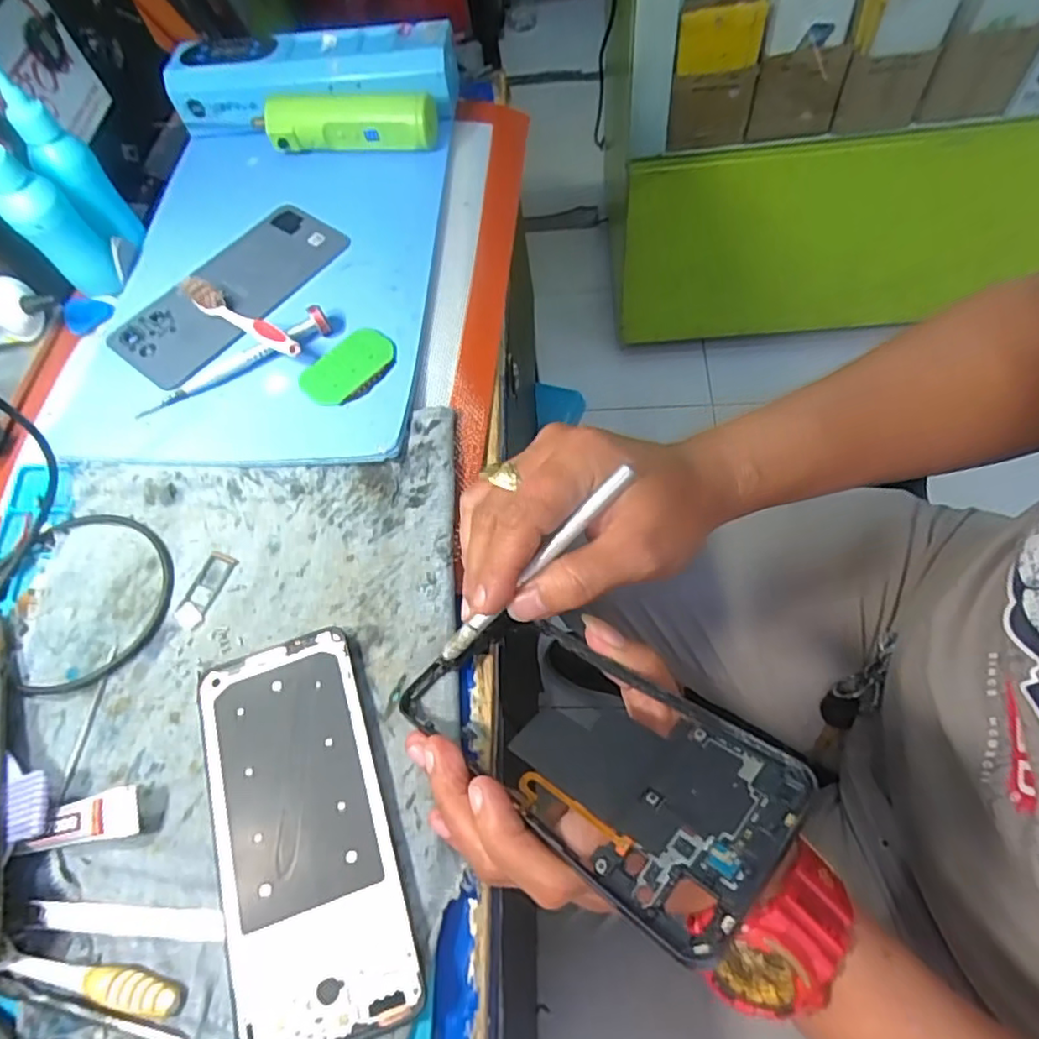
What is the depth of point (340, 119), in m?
0.429
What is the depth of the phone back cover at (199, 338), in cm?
40.4
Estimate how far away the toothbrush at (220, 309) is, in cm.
37.3
